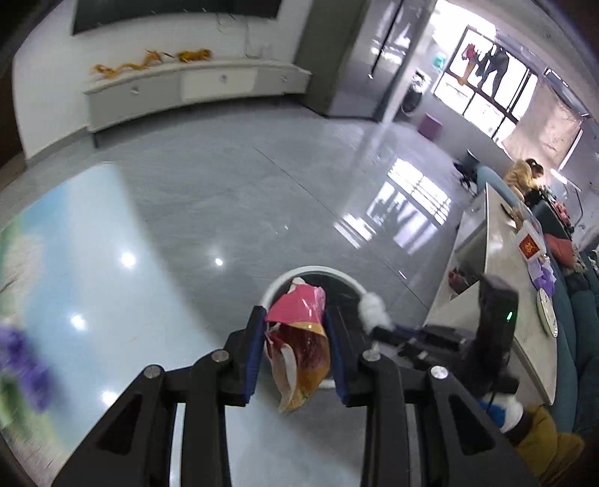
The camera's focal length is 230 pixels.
Q1. Of pixel (x=433, y=209) and pixel (x=280, y=332), which one is farther from the camera?
A1. Pixel (x=433, y=209)

Q2. Which object has the greater depth, pixel (x=390, y=242) or pixel (x=154, y=360)?
A2. Pixel (x=390, y=242)

Q3. I'd like the distance from the camera to pixel (x=307, y=114). (Unit: cm)
A3. 183.1 cm

